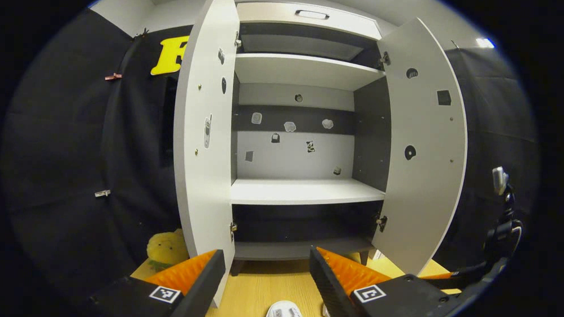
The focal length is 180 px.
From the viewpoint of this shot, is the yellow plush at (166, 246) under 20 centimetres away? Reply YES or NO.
NO
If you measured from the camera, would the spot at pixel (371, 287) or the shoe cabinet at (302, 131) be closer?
That's the spot at pixel (371, 287).
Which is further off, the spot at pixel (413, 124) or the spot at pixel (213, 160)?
I'd go with the spot at pixel (413, 124).
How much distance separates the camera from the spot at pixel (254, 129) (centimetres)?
Looks like 72.7 centimetres.
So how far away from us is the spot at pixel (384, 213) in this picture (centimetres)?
It's roughly 47.0 centimetres from the lens.
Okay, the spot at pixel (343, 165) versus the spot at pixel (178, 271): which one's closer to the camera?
It's the spot at pixel (178, 271).
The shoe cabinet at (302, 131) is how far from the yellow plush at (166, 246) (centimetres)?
Best guess: 71.6 centimetres.
